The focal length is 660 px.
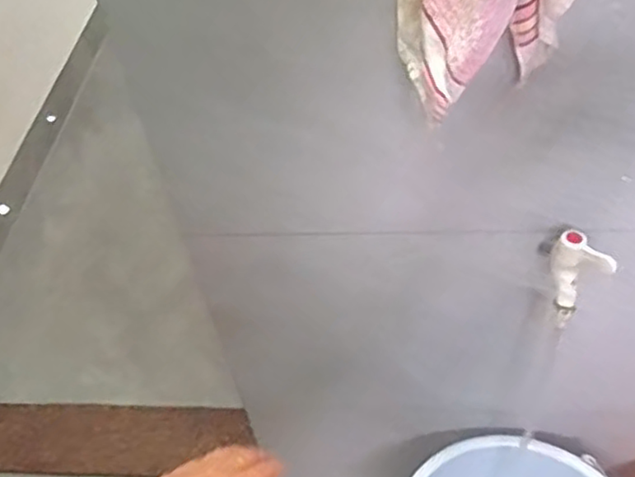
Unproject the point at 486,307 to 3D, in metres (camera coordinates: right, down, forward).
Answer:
(0.200, 0.082, 0.783)

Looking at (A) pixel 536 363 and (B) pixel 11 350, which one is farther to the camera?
(B) pixel 11 350

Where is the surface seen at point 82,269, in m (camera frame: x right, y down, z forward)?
(-0.592, 0.079, 1.643)

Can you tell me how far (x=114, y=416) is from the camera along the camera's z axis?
140.9 centimetres

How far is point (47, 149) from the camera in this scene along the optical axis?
199.9 centimetres

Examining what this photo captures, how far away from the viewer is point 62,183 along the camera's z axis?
184.7cm

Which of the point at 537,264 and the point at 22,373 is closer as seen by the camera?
the point at 537,264

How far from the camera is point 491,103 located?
1.807ft

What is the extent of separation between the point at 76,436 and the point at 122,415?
0.109 metres

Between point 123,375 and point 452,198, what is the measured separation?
105.1 centimetres

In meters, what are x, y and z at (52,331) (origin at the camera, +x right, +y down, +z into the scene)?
(-0.623, 0.219, 1.525)

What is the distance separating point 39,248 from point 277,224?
1182 millimetres

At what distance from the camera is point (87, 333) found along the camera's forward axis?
1.525 meters

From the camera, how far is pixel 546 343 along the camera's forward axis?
0.844 meters

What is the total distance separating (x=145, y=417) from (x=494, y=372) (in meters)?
0.809

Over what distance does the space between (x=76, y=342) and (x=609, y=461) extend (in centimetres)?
113.0

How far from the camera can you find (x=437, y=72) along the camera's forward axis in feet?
1.419

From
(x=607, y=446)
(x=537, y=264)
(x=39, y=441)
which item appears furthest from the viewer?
(x=39, y=441)

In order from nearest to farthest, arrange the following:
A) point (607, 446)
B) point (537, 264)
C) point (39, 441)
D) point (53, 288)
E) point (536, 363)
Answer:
point (537, 264) < point (536, 363) < point (607, 446) < point (39, 441) < point (53, 288)

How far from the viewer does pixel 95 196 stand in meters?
1.784

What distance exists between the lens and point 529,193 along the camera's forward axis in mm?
623

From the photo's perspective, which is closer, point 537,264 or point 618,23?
point 618,23

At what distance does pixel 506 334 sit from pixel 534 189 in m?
0.277
